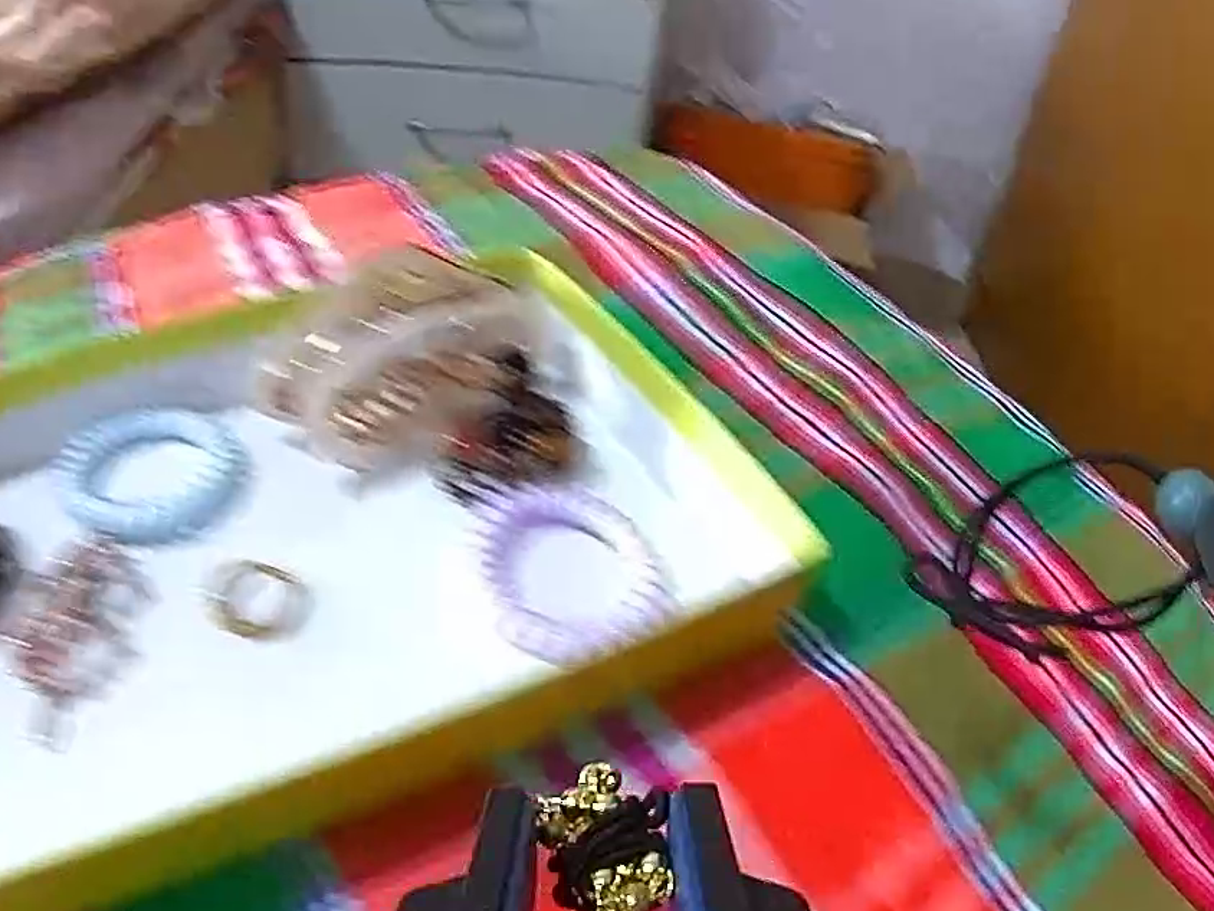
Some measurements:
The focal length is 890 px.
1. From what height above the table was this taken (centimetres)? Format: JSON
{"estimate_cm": 17.0}
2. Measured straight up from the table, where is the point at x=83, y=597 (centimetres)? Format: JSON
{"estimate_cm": 0.0}
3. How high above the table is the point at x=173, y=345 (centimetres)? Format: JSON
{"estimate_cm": 2.2}
